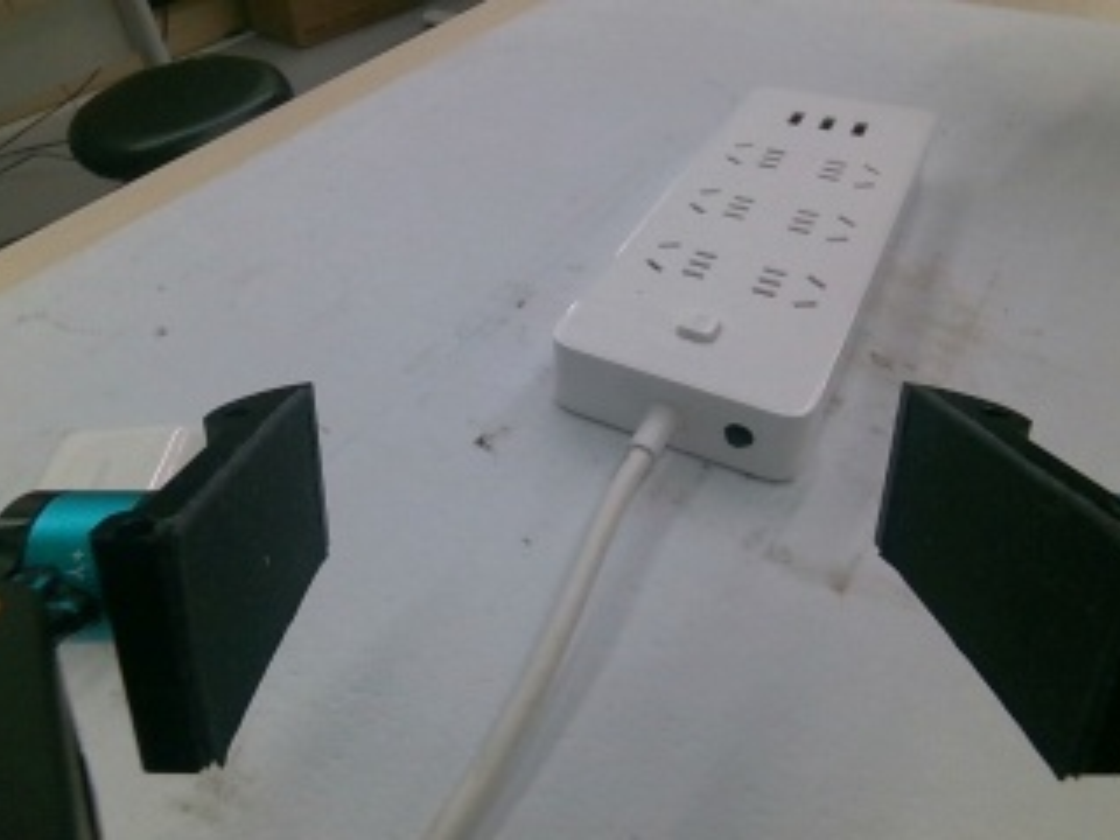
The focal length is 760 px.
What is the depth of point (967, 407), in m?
0.092
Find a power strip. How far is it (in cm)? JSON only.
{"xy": [708, 330], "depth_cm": 23.8}
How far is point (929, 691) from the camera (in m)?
0.183
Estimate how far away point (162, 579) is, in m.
0.067
